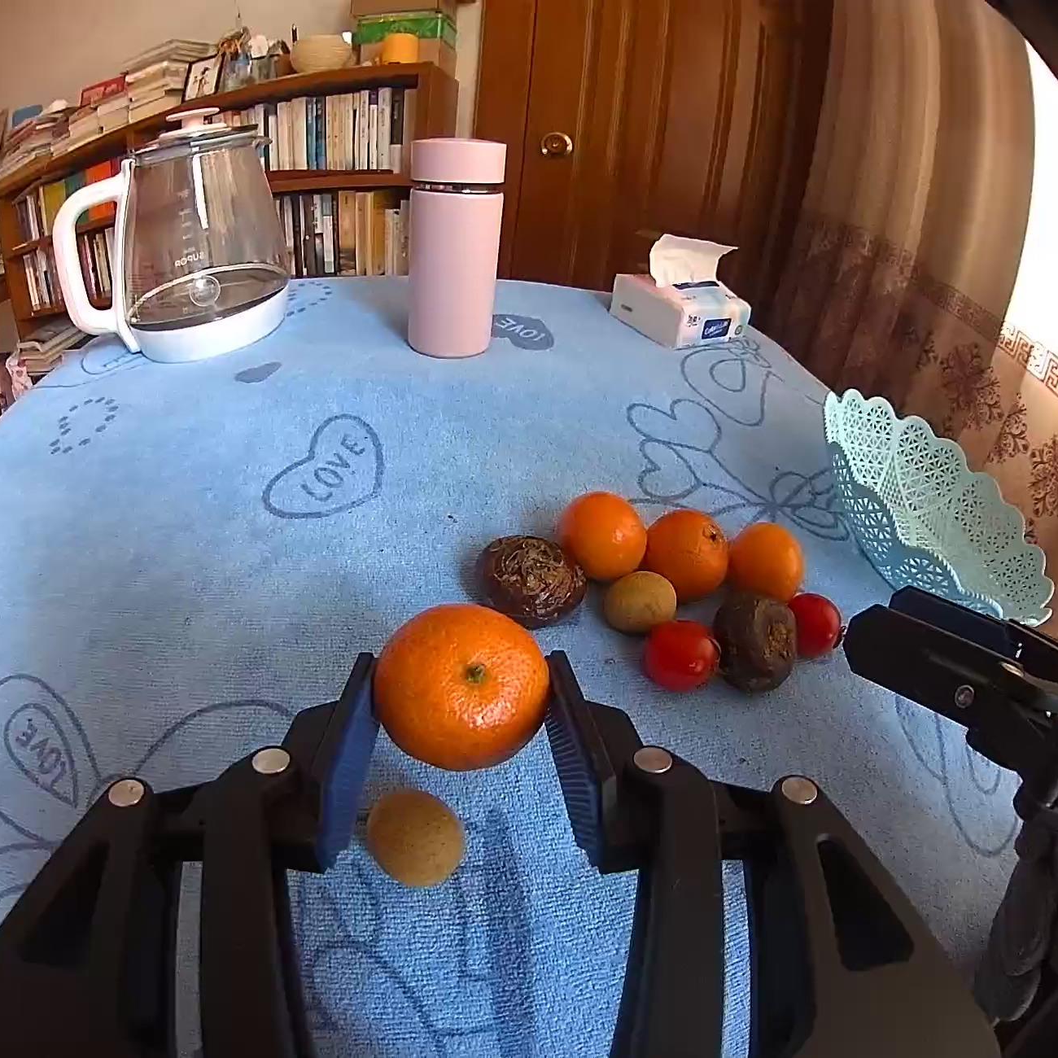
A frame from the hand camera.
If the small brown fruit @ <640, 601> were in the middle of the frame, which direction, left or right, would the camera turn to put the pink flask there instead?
left

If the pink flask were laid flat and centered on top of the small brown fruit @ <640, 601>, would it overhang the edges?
yes

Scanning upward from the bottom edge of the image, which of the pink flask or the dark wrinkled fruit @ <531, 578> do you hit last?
the pink flask

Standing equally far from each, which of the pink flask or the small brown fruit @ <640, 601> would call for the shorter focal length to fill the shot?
the pink flask

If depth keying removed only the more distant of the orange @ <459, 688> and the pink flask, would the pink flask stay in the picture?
no

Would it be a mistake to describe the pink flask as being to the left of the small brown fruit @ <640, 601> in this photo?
no

